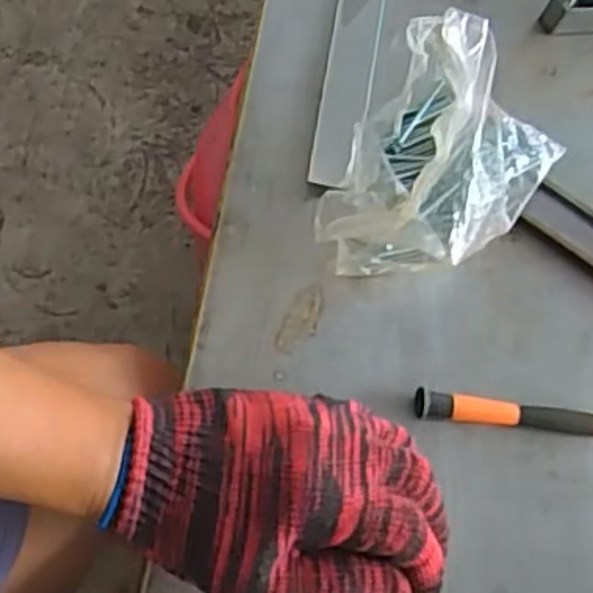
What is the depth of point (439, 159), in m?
0.404
